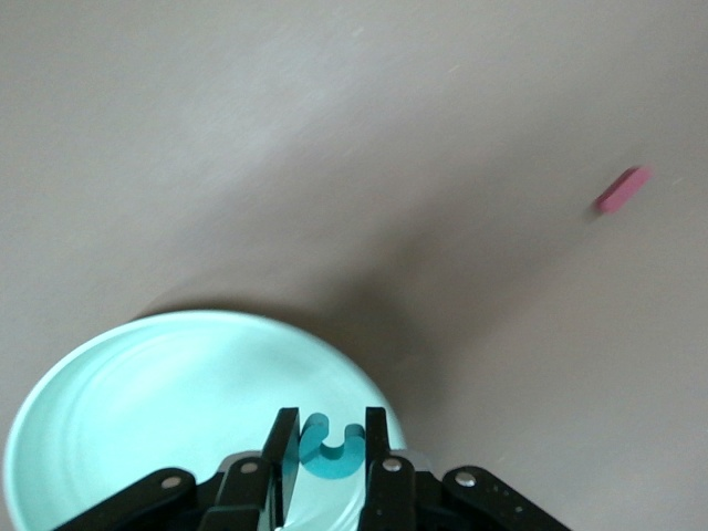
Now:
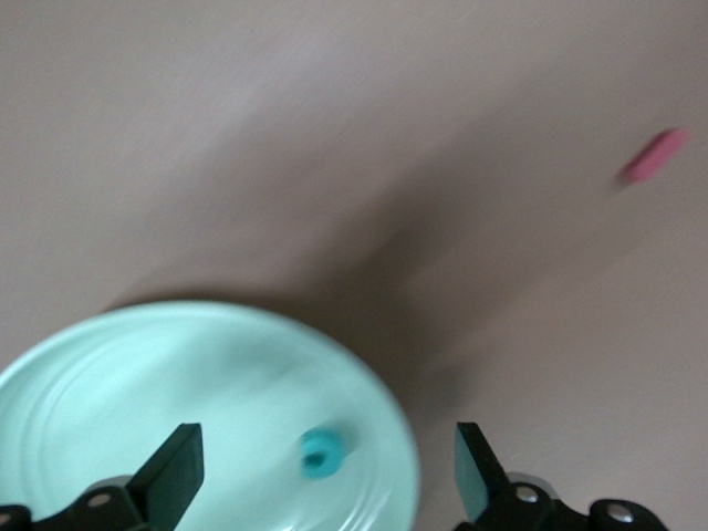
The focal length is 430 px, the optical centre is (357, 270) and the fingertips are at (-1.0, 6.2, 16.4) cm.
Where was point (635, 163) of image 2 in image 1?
[605, 197]
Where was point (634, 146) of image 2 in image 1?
[604, 182]
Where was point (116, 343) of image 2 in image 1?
[147, 345]
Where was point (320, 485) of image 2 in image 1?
[336, 484]
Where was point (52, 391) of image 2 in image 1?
[91, 384]
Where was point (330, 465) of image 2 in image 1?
[347, 466]
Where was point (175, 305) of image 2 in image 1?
[200, 313]
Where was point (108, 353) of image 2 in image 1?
[140, 353]
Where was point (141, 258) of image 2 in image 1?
[170, 272]
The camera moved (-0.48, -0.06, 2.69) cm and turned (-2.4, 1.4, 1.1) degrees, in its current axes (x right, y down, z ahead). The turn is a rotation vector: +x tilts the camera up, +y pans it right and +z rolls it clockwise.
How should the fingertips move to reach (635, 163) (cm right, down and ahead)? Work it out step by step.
In image 1: (605, 197)
Lens distortion: small
Corrected for the turn = (605, 197) rotated by (2.4, -1.4, -1.1) degrees = (592, 175)
Shift in x = 592 - 635 = -43 px
Pixels from centre = 592 - 357 = 235 px
Depth = (focal length * move right - pixels from centre * move ahead) / shift = (430 * (-0.48) - 235 * 2.69) / (-43) = (-206.4 - 632.15) / (-43) = -838.55 / (-43) = 19.5 cm
Right of the camera ~ 12.8 cm
Down from the camera ~ -4.9 cm
Offset = (right, down, depth) - fingertips = (12.8, -4.9, 19.5) - (-1.0, 6.2, 16.4) = (13.8, -11.1, 3.1) cm
Is that point where the fingertips would close? no
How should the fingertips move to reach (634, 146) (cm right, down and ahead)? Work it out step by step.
In image 1: (604, 182)
Lens distortion: small
Corrected for the turn = (604, 182) rotated by (2.4, -1.4, -1.1) degrees = (591, 160)
Shift in x = 591 - 634 = -43 px
Pixels from centre = 591 - 357 = 234 px
Depth = (focal length * move right - pixels from centre * move ahead) / shift = (430 * (-0.48) - 234 * 2.69) / (-43) = (-206.4 - 629.46) / (-43) = -835.86 / (-43) = 19.4 cm
Right of the camera ~ 12.7 cm
Down from the camera ~ -5.7 cm
Offset = (right, down, depth) - fingertips = (12.7, -5.7, 19.4) - (-1.0, 6.2, 16.4) = (13.7, -11.9, 3.0) cm
Is that point where the fingertips would close? no
